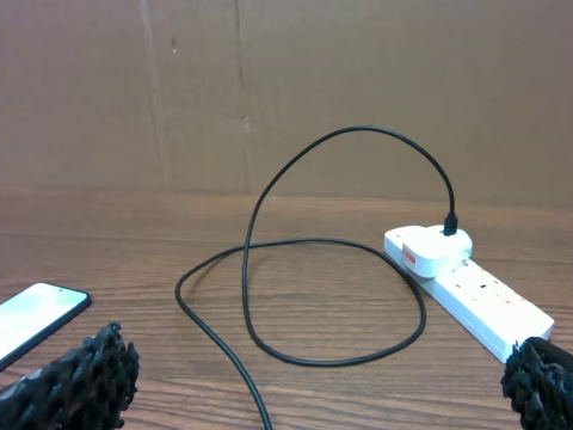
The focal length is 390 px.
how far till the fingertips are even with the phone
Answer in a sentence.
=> Along where the gripper points, the separation between its tips and the phone is 19.3 cm.
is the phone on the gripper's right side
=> no
